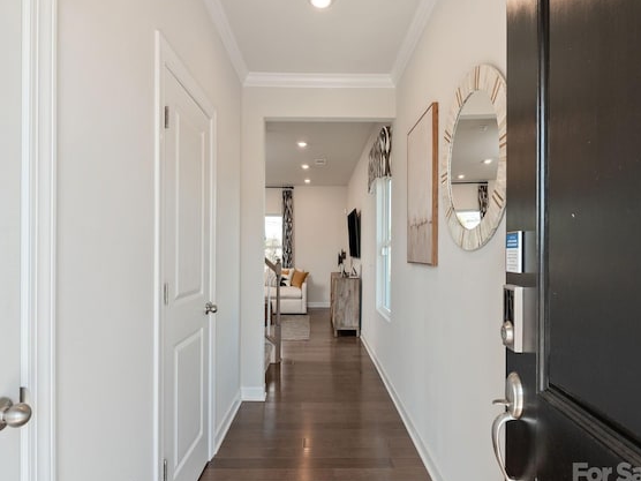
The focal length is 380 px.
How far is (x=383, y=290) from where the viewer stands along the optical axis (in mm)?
4096

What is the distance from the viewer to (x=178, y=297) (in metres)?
1.74

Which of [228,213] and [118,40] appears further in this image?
[228,213]

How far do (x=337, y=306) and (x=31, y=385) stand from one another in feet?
16.1

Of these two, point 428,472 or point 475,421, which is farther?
point 428,472

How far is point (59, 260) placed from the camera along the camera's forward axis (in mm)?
932

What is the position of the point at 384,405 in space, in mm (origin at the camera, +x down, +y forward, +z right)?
(1332, 3011, 516)

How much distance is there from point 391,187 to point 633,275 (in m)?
3.10

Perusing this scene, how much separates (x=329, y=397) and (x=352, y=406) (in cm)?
25

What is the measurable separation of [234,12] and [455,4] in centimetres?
129

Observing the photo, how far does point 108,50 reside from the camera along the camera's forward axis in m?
1.18

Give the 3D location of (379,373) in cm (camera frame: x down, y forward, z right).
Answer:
(134, 378, 60)

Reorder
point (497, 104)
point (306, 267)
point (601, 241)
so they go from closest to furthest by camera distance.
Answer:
1. point (601, 241)
2. point (497, 104)
3. point (306, 267)

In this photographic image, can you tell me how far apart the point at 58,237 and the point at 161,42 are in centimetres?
100

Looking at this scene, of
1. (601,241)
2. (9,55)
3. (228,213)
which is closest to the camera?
(601,241)

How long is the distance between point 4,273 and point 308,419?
242 cm

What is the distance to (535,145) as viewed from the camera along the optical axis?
0.68m

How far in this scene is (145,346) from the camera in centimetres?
141

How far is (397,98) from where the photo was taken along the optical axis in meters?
3.15

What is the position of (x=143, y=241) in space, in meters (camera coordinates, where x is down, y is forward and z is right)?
(0.01, 1.40, -0.65)

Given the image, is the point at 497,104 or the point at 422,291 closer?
the point at 497,104

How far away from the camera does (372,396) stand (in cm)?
321

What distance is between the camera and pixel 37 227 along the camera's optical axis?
834mm
